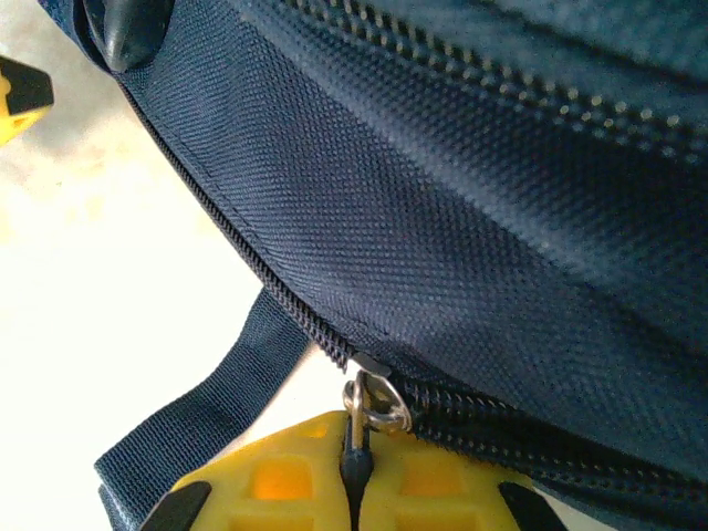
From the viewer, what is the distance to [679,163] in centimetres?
6.1

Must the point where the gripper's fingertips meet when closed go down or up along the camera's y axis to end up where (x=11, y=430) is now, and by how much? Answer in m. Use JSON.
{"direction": "down", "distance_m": 0.035}

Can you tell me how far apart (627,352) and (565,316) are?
0.01 metres

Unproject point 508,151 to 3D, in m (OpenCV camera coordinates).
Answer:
(0.025, -0.020, 0.071)

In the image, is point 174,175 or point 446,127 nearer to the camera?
point 446,127

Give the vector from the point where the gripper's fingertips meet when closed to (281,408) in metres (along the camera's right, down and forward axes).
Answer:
(-0.025, 0.011, 0.054)

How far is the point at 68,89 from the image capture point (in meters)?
0.21

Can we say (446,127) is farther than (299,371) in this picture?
No

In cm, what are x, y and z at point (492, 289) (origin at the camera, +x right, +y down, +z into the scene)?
(2.4, 0.3, 7.5)

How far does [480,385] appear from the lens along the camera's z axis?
8.1cm

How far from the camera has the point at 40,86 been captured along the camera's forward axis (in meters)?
0.17

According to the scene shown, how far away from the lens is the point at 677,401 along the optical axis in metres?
0.06

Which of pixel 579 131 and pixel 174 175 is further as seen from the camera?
pixel 174 175

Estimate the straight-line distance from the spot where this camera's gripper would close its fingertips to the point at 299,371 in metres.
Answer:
0.06

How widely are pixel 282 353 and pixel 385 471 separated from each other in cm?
8.7

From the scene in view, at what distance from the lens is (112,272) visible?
184mm

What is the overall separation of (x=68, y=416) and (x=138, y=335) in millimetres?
48

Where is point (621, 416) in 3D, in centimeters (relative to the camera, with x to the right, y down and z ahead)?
(4.2, 2.3, 6.8)

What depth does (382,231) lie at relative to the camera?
0.09m

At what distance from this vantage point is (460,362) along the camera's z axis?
0.08 metres

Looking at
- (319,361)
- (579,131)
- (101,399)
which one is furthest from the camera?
(101,399)

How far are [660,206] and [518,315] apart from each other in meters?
0.03

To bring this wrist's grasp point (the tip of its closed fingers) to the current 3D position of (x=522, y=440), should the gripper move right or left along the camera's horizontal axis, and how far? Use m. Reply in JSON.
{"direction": "right", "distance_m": 0.031}

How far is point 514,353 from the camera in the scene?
0.244 ft

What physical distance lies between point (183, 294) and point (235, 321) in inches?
1.05

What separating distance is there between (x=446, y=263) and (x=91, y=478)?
17.3 cm

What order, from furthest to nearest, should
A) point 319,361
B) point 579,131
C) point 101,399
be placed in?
point 101,399, point 319,361, point 579,131
